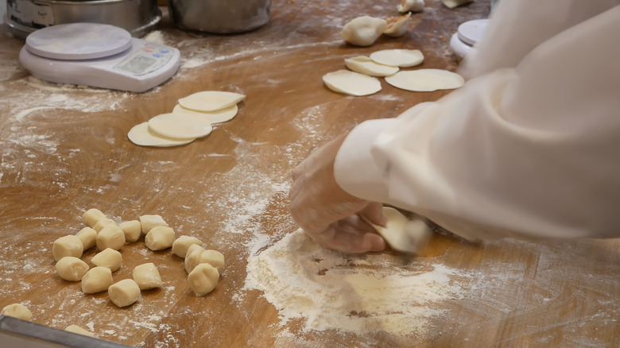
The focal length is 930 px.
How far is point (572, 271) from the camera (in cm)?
95.1
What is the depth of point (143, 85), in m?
1.223
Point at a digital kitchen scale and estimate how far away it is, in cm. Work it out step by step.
Location: (97, 58)
Endpoints: (22, 48), (178, 66)
Size in pixels = sqrt((178 - 22)^2 + (66 - 48)^2) = 157 px
Physical size ≈ 21.0 cm
Depth = focal length * physical size / size in pixels = 930 * 21.0 / 157 = 124.4 cm
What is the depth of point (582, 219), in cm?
73.4
